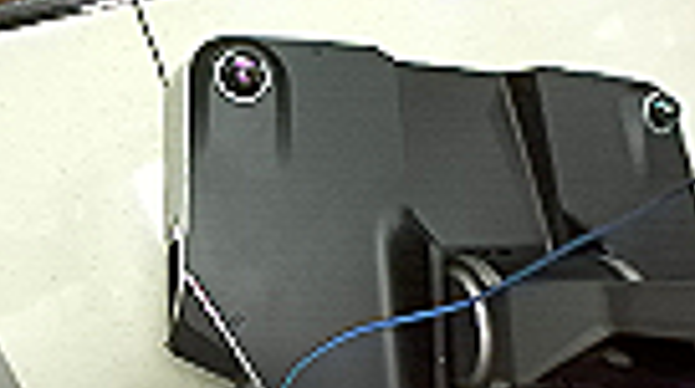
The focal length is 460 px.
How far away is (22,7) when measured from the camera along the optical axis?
2.241 feet

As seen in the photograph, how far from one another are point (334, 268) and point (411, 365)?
4.49 inches

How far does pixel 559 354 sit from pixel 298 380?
0.695 feet

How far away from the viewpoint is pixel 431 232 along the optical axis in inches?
19.23

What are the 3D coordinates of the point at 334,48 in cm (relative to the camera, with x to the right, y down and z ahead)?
(-1.4, -15.6, 50.1)

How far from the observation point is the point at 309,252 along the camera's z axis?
439 mm

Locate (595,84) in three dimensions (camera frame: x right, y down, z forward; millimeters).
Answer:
(322, -143, 629)

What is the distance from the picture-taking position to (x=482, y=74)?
1.973ft

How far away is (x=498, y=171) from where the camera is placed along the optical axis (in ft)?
1.84

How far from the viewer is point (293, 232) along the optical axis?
44.2 centimetres

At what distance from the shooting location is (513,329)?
0.39 meters

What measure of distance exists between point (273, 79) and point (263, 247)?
17.3 cm

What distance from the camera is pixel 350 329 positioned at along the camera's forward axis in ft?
1.39

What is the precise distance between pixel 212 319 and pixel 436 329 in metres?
0.21

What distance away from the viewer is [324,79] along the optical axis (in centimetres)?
49.0

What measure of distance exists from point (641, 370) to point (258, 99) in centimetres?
38.5

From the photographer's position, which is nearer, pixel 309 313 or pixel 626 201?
pixel 309 313

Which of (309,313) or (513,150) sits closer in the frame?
(309,313)

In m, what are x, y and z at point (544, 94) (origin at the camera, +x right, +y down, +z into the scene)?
(0.240, -0.122, 0.588)

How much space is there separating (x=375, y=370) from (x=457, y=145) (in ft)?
0.89

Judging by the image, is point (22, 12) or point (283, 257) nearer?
point (283, 257)
